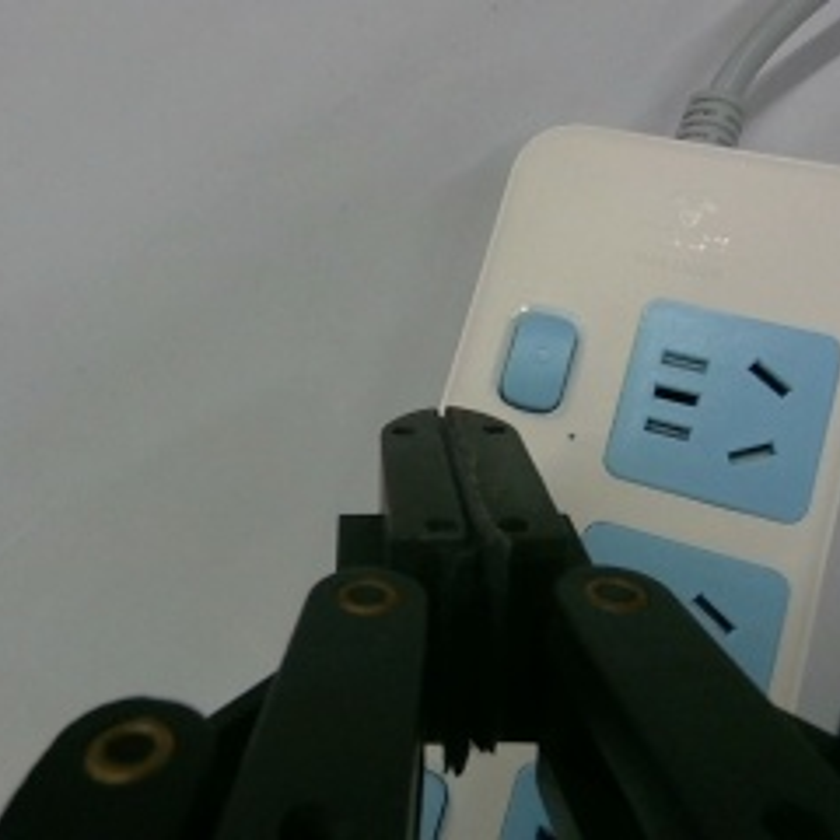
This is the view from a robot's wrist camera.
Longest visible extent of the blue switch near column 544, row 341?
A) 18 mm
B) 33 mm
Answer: A) 18 mm
